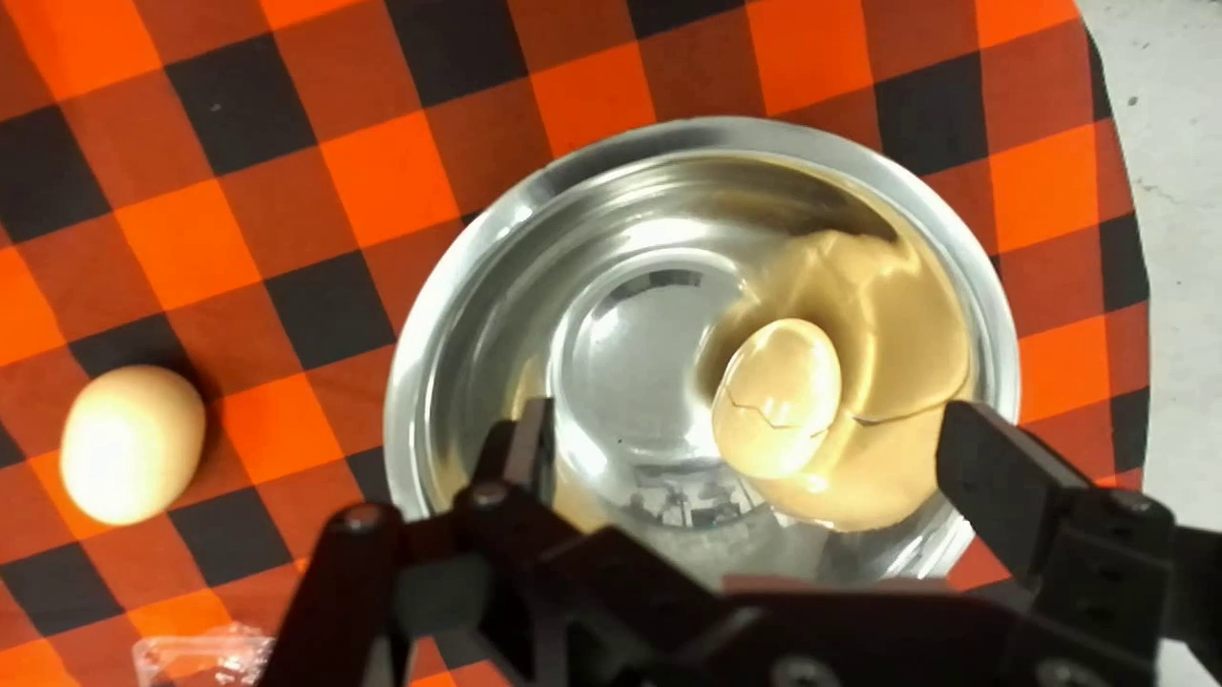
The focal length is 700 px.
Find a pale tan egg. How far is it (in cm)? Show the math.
Position in the image: (775, 395)
Edges: (738, 470), (817, 327)
Span in the image = sqrt((817 - 738)**2 + (470 - 327)**2) = 163 px
Physical span ~ 6.5 cm
Depth = focal length * physical span / span in the image = 700 * 6.5 / 163 = 27.9 cm
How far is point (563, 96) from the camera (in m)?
0.256
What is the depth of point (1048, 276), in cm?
29.1
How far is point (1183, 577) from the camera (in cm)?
11.2
